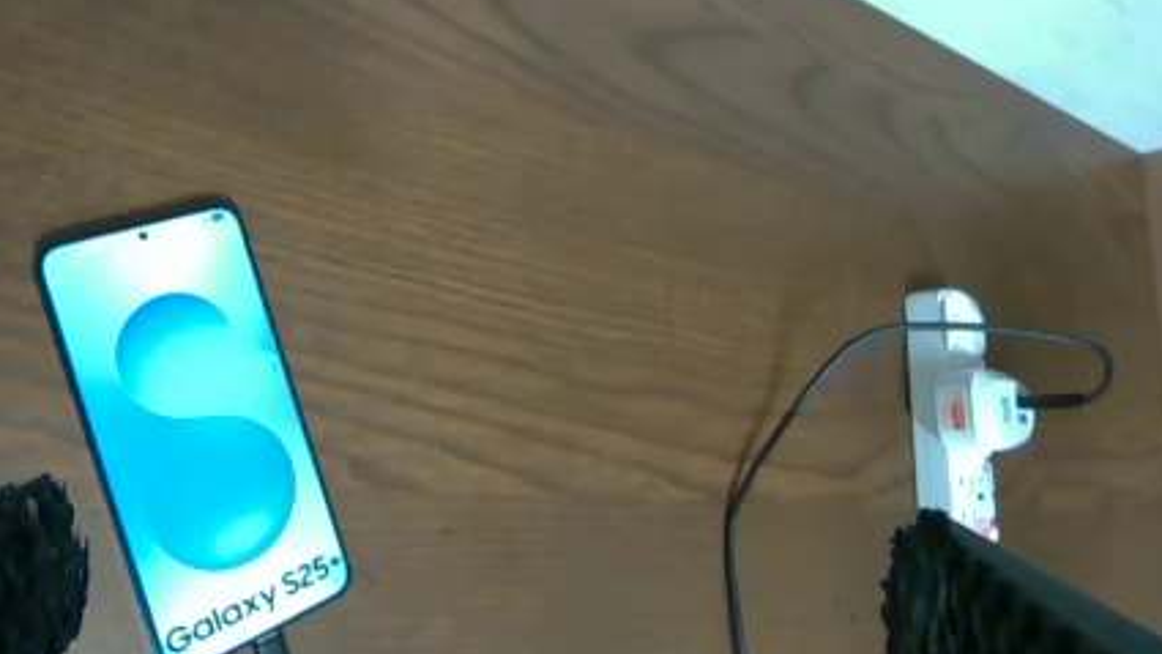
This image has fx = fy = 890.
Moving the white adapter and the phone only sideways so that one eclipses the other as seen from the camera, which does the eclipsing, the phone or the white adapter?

The phone

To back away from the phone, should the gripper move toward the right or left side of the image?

Right

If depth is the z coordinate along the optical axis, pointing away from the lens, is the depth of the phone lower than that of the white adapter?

Yes

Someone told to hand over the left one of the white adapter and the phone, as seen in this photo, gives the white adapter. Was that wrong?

Yes

